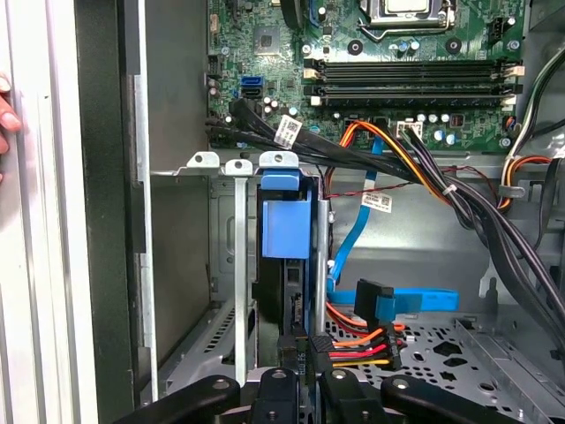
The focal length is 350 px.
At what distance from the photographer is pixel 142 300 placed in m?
0.160

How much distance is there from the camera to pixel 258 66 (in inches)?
11.34

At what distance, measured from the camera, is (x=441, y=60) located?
26.7cm

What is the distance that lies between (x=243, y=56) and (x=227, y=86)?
0.028 m

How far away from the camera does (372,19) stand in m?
0.271

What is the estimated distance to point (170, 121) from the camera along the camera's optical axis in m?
0.223

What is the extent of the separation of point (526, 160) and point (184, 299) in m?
0.268

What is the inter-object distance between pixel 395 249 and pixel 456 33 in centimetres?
18.0

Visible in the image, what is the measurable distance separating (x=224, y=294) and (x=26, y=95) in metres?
0.271

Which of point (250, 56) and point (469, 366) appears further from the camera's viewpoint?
point (250, 56)

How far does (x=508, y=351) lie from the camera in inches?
10.41

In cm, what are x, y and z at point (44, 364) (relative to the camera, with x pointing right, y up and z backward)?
(-25.1, -15.7, -36.7)

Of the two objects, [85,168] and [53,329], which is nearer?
[85,168]

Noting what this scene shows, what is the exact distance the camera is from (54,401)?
370 mm

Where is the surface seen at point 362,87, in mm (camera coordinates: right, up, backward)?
(65, 103, -276)

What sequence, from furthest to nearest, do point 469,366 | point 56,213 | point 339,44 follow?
1. point 56,213
2. point 339,44
3. point 469,366

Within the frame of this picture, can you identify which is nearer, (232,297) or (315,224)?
(315,224)

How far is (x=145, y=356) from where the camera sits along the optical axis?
6.44 inches

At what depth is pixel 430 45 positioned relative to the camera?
0.271m

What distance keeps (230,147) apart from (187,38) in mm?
90

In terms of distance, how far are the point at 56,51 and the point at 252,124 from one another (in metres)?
0.232

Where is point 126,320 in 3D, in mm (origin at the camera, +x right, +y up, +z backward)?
(-68, -46, -154)

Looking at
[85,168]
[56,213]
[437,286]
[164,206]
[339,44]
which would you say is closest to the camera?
[85,168]
